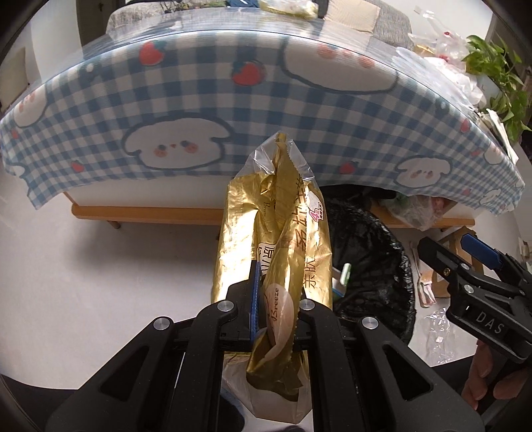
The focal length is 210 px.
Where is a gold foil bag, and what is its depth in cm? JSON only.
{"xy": [292, 263], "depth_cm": 7.1}
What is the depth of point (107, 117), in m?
0.140
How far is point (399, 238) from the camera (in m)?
0.585
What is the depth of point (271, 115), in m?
0.167
